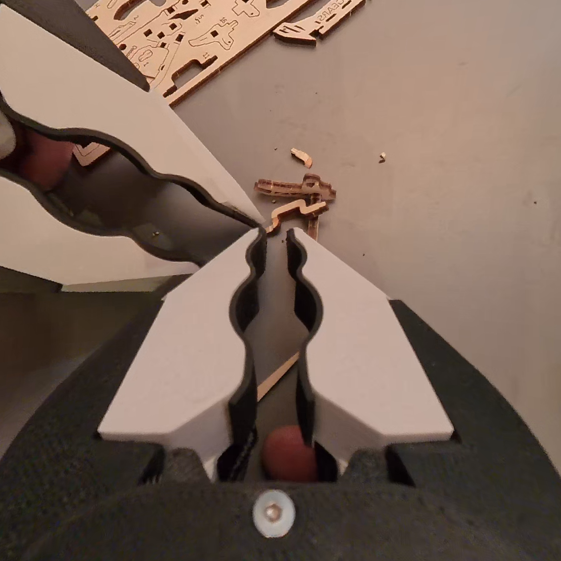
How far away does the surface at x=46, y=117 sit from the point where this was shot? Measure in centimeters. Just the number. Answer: 10.2
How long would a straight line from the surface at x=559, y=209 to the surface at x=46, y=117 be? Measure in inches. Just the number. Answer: 7.2
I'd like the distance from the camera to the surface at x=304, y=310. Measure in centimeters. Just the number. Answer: 10.7
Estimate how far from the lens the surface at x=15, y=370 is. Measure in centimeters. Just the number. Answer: 16.5
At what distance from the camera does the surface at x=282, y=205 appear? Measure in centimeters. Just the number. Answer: 16.0
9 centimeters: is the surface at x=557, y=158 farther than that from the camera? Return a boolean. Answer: true
